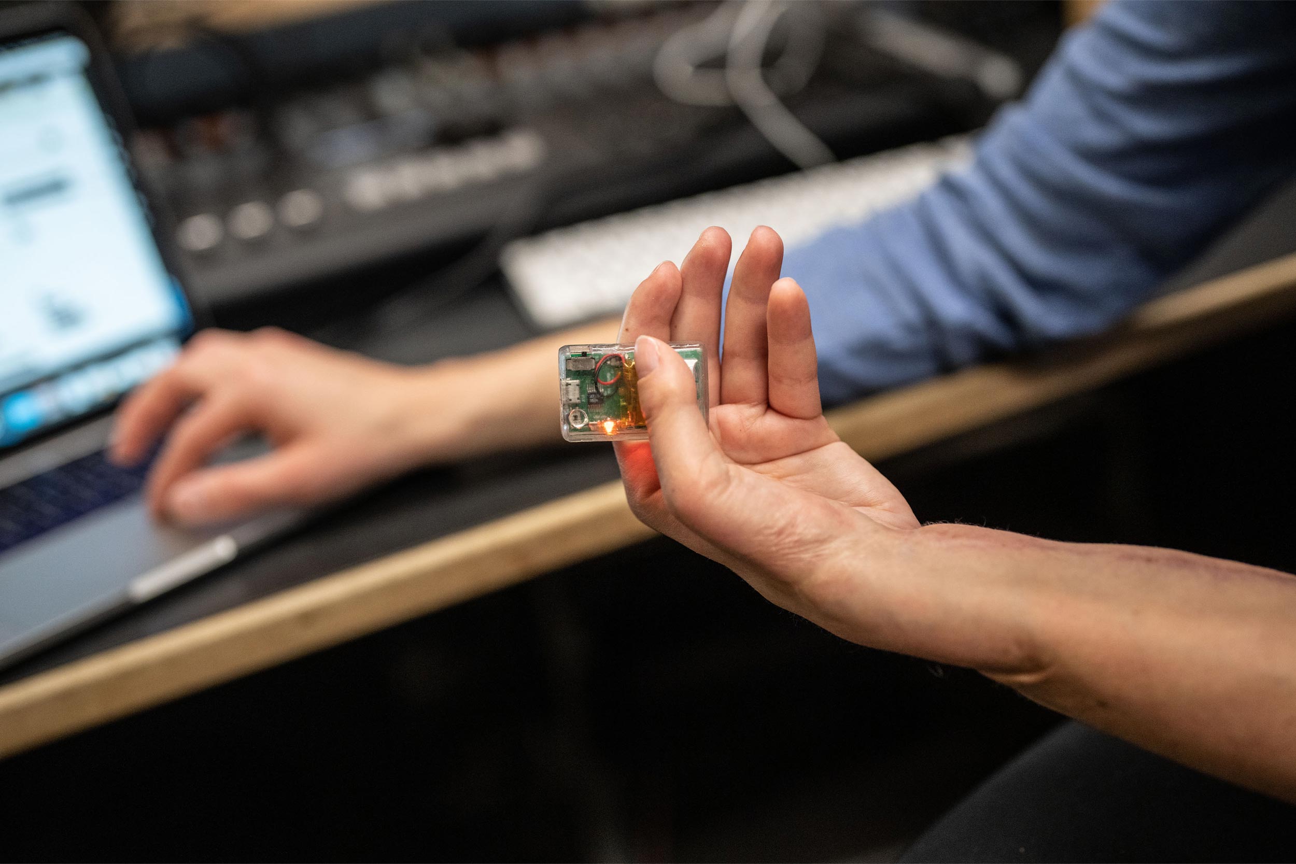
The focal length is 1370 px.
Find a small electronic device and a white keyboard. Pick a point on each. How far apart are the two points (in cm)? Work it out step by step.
Small electronic device: at (612, 390), depth ≈ 53.2 cm
White keyboard: at (675, 227), depth ≈ 92.5 cm
Gap in the image plane ≈ 12.6 cm
Depth gap = 92.5 - 53.2 = 39.3 cm
Straight-line distance = sqrt(gap in the image plane^2 + depth gap^2) = sqrt(12.6^2 + 39.3^2) = 41.3 cm
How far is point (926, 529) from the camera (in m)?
0.518
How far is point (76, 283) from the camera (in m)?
0.824
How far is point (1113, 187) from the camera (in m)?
0.786
